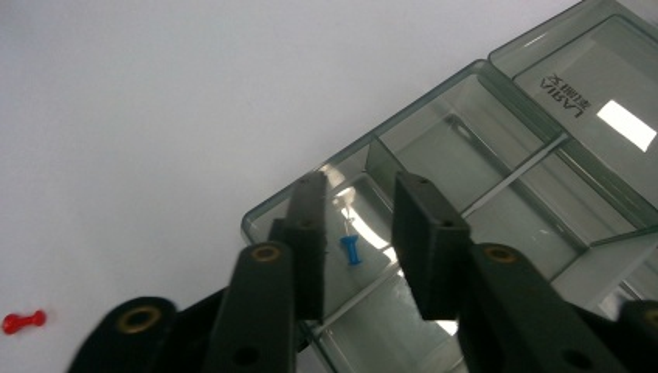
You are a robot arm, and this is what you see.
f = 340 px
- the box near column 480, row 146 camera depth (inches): 7.1
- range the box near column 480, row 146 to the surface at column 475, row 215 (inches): 1.5
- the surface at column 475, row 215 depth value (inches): 6.6
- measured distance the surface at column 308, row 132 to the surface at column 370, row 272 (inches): 3.2
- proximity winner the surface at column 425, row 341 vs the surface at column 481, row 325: surface at column 481, row 325
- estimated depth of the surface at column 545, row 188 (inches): 6.8
